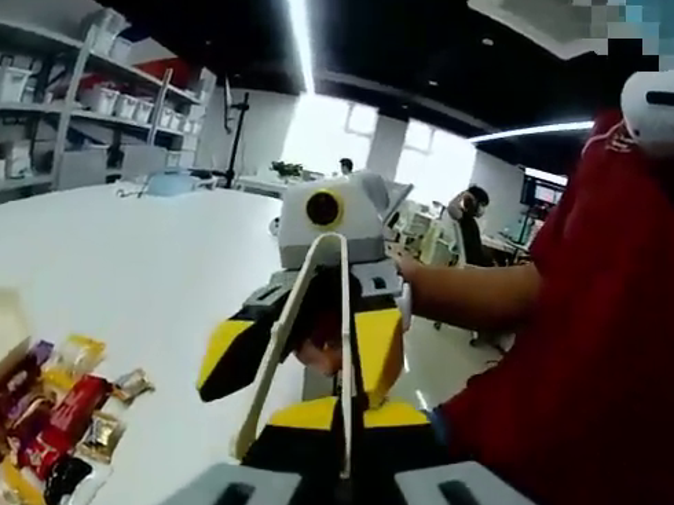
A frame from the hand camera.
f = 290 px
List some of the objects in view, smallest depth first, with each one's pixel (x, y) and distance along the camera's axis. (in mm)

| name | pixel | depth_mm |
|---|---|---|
| white storage bin | [125, 106] | 1945 |
| white storage bin | [143, 113] | 2373 |

